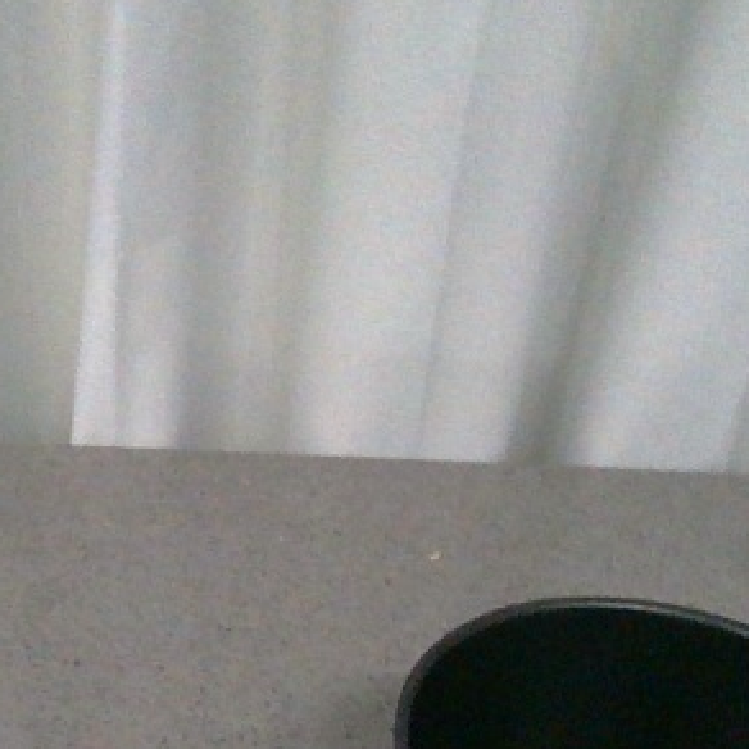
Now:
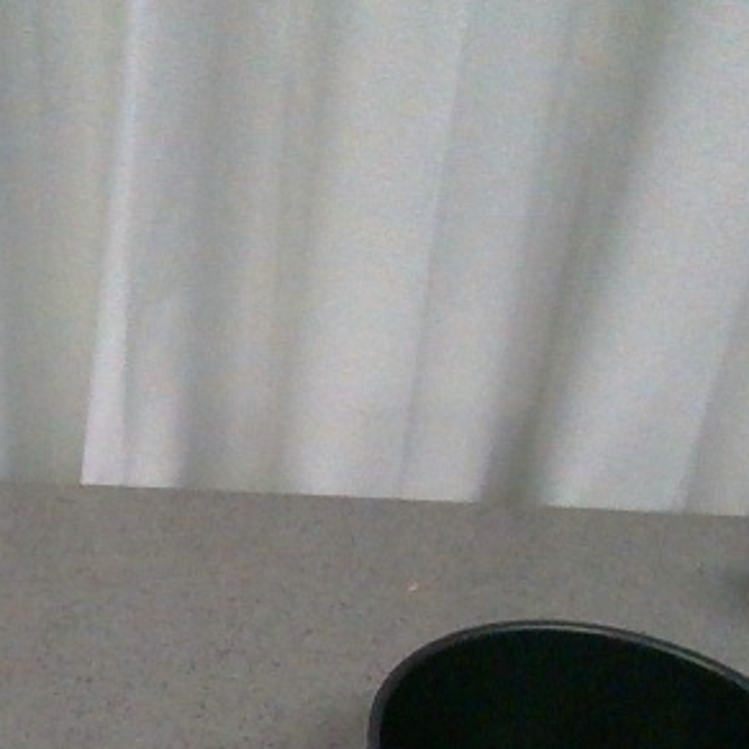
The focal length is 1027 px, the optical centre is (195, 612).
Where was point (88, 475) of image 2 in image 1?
[78, 433]
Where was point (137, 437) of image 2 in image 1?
[130, 390]
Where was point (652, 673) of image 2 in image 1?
[719, 657]
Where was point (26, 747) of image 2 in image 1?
[6, 740]
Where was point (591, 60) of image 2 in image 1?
out of view
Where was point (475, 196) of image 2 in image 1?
[505, 119]
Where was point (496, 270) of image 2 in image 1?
[526, 204]
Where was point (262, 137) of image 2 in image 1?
[267, 54]
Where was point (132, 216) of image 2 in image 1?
[122, 145]
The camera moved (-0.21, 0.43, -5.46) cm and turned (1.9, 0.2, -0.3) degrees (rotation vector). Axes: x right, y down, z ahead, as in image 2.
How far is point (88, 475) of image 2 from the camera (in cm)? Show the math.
Match in image 1: (78, 433)
Lens distortion: small
Without the rotation = (78, 433) rotated by (-1.9, -0.2, 0.3) degrees = (76, 467)
Shift in x = 76 - 88 = -12 px
Pixels from centre = 76 - 195 = -119 px
Depth = (focal length · move right - pixels from centre · move ahead) / shift = (1027 · (-0.21) - (-119) · (-5.46)) / (-12) = (-215.67 - 649.74) / (-12) = -865.41 / (-12) = 72.1 cm
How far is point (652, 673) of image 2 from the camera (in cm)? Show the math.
Match in image 1: (719, 657)
Lens distortion: small
Without the rotation = (719, 657) rotated by (-1.9, -0.2, 0.3) degrees = (715, 694)
Shift in x = 715 - 652 = 63 px
Pixels from centre = 715 - 195 = 520 px
Depth = (focal length · move right - pixels from centre · move ahead) / shift = (1027 · (-0.21) - 520 · (-5.46)) / 63 = (-215.67 - (-2839.2)) / 63 = 2623.53 / 63 = 41.6 cm
